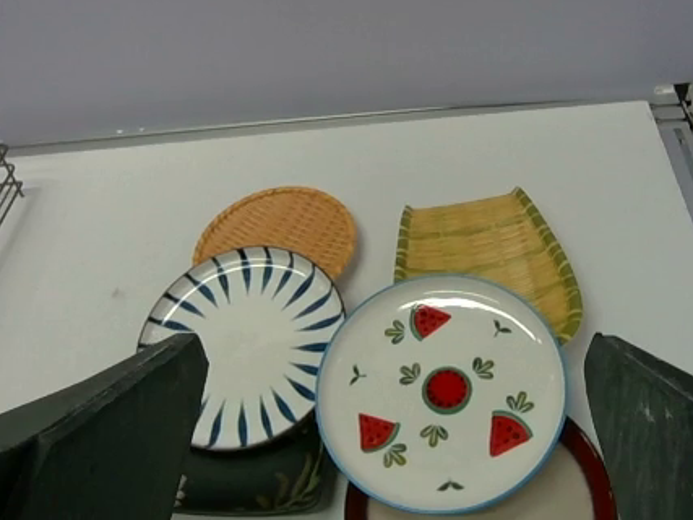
**Question:** Advance the TCP 400 millimetres along its approach direction: would it remain short of the white plate located at x=445, y=382?
**Answer:** no

**Question:** lateral offset of the white plate located at x=445, y=382 from the gripper fingers (mm)? A rough figure will do.
**Answer:** 45 millimetres right

